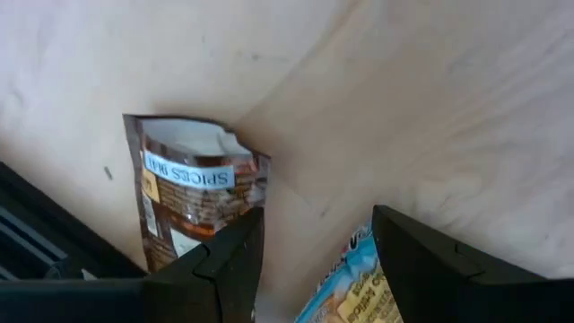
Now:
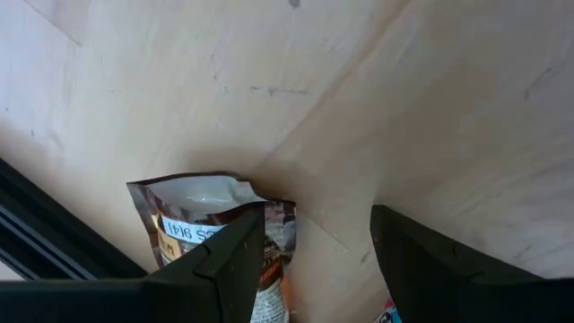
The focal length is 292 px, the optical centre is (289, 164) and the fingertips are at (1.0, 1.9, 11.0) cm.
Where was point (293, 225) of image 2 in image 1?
[265, 180]
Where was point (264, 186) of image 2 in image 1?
[245, 138]
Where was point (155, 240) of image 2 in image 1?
[139, 177]
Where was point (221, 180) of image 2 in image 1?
[210, 128]
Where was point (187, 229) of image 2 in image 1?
[164, 165]
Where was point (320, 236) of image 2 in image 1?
[288, 193]
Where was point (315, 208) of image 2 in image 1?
[284, 165]
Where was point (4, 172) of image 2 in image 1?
out of view
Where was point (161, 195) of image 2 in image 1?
[152, 132]
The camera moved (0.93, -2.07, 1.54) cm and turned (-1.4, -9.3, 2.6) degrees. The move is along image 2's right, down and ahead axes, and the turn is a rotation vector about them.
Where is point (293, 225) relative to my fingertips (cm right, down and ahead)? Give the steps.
Same point in image 1: (265, 180)
Lens distortion: small
Without the rotation = (265, 180) rotated by (1.4, 9.3, -2.6) degrees = (313, 173)
Shift in y = 173 - 225 = -52 px
Pixels from centre = 173 - 164 = 9 px
Depth = (focal length · move down - pixels from centre · move ahead) / shift = (292 · (-2.07) - 9 · 1.54) / (-52) = (-604.44 - 13.86) / (-52) = -618.3 / (-52) = 11.9 cm
Right of the camera = (x - centre x) · depth / focal length = (293 - 289) · 11.9 / 292 = 0.2 cm
Down from the camera = (y - centre y) · depth / focal length = (225 - 164) · 11.9 / 292 = 2.5 cm
From the fingertips = (right, down, depth) - fingertips = (0.2, 2.5, 11.9) - (1.0, 1.9, 11.0) = (-0.8, 0.6, 0.9) cm
Between the fingers? maybe
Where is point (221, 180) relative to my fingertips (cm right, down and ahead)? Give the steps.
Same point in image 1: (210, 128)
Lens distortion: small
Without the rotation = (210, 128) rotated by (1.4, 9.3, -2.6) degrees = (257, 124)
Shift in y = 124 - 180 = -56 px
Pixels from centre = 124 - 164 = -40 px
Depth = (focal length · move down - pixels from centre · move ahead) / shift = (292 · (-2.07) - (-40) · 1.54) / (-56) = (-604.44 - (-61.6)) / (-56) = -542.84 / (-56) = 9.7 cm
Right of the camera = (x - centre x) · depth / focal length = (221 - 289) · 9.7 / 292 = -2.3 cm
Down from the camera = (y - centre y) · depth / focal length = (180 - 164) · 9.7 / 292 = 0.5 cm
From the fingertips = (right, down, depth) - fingertips = (-2.3, 0.5, 9.7) - (1.0, 1.9, 11.0) = (-3.3, -1.4, -1.3) cm
Between the fingers? maybe
